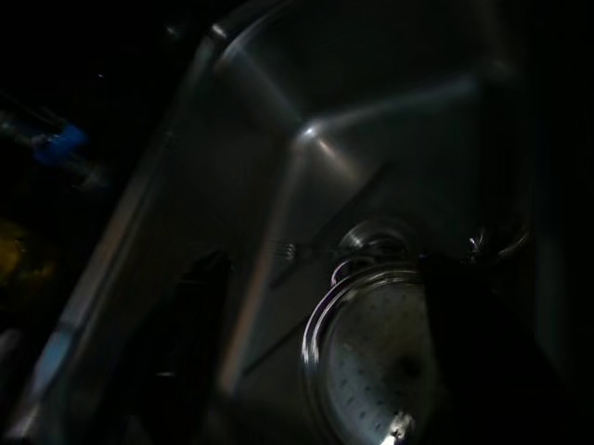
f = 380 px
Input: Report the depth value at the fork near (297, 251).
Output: roughly 0.507 m
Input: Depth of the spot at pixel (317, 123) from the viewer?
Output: roughly 0.563 m
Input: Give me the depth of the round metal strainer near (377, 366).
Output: roughly 0.275 m
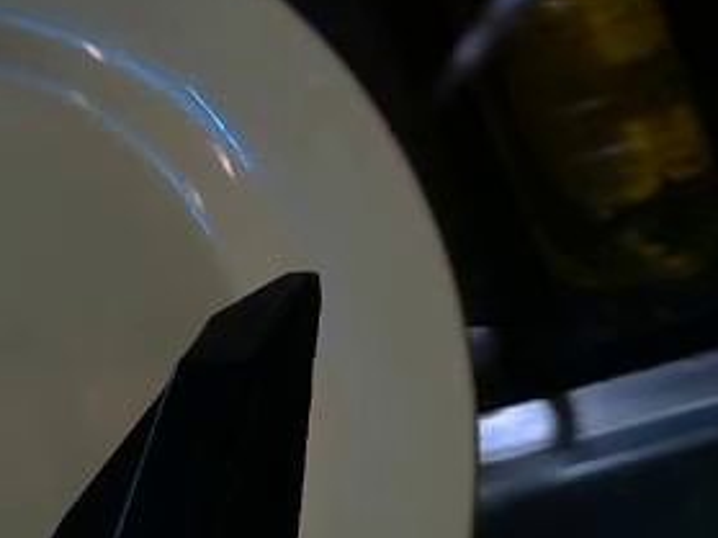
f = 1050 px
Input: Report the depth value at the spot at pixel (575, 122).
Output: roughly 0.411 m
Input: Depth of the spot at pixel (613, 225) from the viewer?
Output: roughly 0.422 m
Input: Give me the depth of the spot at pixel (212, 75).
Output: roughly 0.176 m
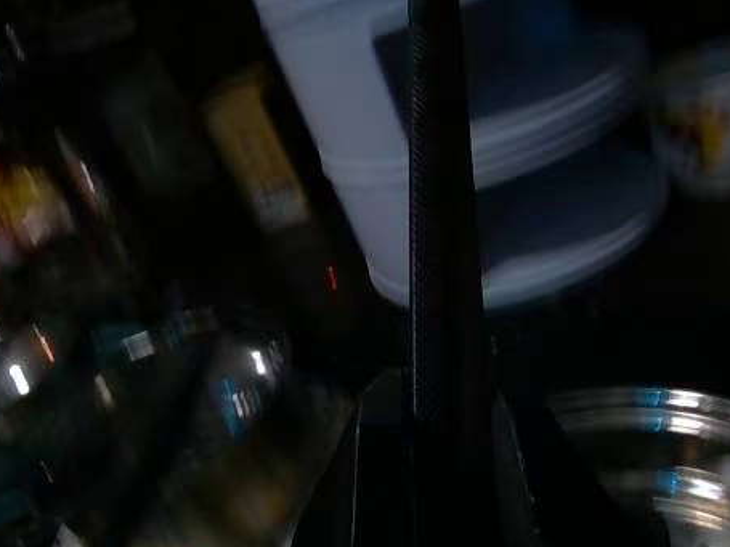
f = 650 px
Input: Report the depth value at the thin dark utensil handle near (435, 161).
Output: roughly 0.116 m
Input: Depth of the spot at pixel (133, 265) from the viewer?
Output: roughly 0.682 m
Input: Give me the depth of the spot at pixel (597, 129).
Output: roughly 0.387 m
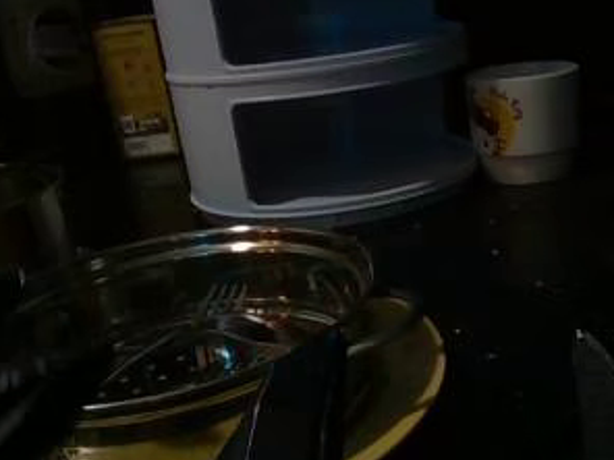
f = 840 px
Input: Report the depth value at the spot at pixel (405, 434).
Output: roughly 0.293 m
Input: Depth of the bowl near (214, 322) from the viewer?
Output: roughly 0.370 m
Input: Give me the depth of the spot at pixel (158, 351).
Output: roughly 0.358 m
